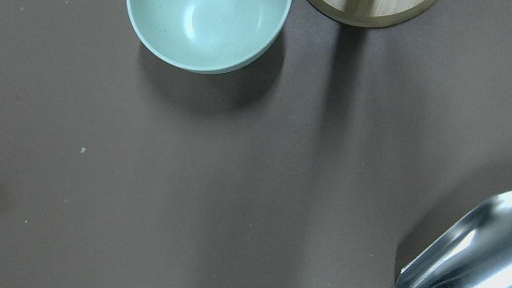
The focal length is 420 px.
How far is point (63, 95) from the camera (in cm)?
39.2
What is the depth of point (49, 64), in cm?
39.7
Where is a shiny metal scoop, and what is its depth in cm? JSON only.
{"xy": [475, 287], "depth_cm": 32.0}
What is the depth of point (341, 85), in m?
0.365
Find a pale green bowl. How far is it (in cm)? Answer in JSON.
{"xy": [208, 5], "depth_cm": 37.7}
